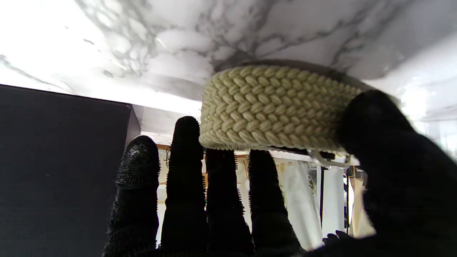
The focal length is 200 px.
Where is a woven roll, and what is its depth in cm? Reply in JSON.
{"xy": [275, 105], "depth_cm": 7.6}
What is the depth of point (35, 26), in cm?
7.0
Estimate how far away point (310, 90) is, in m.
0.077
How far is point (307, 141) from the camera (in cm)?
7.6
